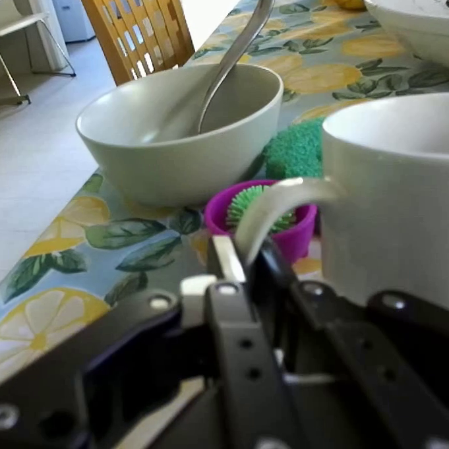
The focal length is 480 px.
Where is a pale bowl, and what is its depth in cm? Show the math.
Pixel: (168, 166)
Edge pixels: (85, 143), (278, 128)
Size in pixels = sqrt((278 - 85)^2 + (143 - 128)^2) = 194 px
Actual size: about 12.4 cm
Distance from the camera = focal length * actual size / size in pixels = 480 * 12.4 / 194 = 30.7 cm
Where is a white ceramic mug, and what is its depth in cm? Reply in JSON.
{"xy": [446, 232], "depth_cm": 12.0}
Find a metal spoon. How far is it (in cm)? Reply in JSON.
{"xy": [232, 56], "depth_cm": 37.5}
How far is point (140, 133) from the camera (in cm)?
39.0
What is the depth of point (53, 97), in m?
3.32
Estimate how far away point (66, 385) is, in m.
0.09
